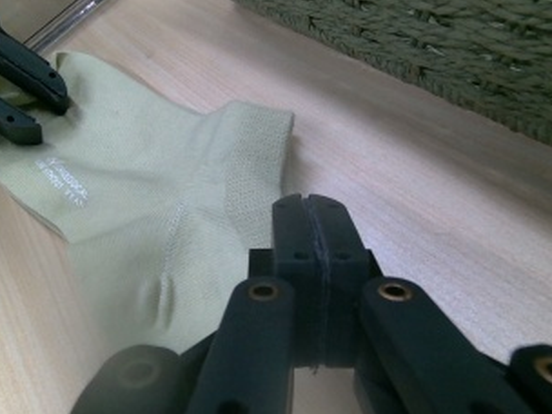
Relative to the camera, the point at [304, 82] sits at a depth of 16.7 cm.
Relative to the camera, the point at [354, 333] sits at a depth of 7.4 cm.
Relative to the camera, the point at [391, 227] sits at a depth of 12.8 cm.
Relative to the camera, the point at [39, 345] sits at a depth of 14.6 cm.
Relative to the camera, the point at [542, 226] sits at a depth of 11.5 cm.
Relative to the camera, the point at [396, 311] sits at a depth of 6.2 cm.
